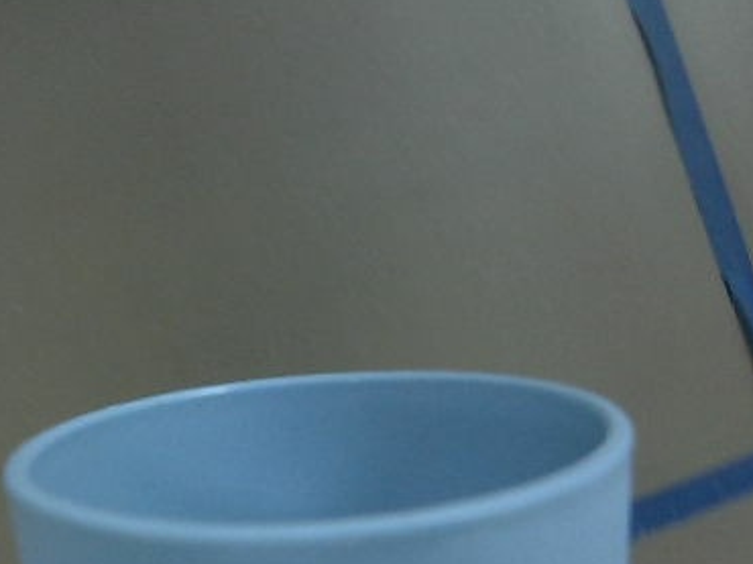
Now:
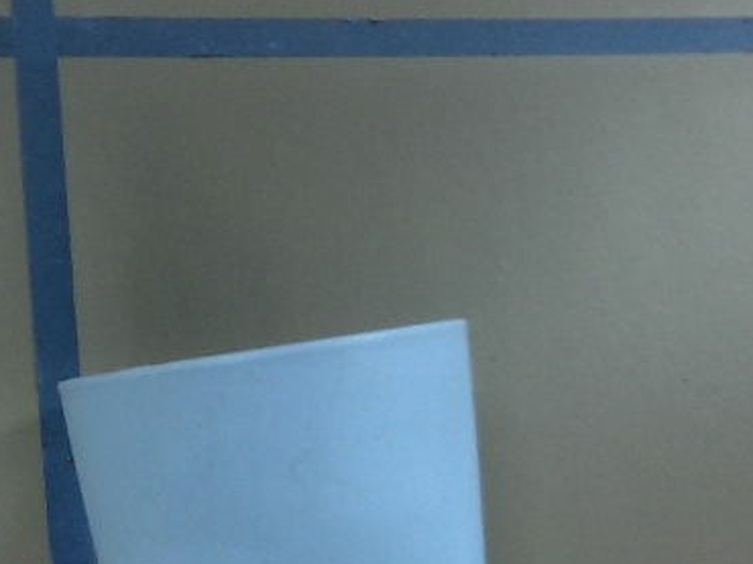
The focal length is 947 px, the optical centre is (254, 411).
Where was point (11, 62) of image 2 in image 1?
out of view
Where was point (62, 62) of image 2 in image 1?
out of view
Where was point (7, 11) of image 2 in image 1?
out of view
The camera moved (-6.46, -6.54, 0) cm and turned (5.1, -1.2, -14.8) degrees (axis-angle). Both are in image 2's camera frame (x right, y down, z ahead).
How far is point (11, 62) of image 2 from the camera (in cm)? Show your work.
Match in image 1: out of view, so can't triangulate
Estimated depth ≈ 21.9 cm
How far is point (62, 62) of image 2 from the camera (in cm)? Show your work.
Match in image 1: out of view, so can't triangulate
Estimated depth ≈ 22.1 cm
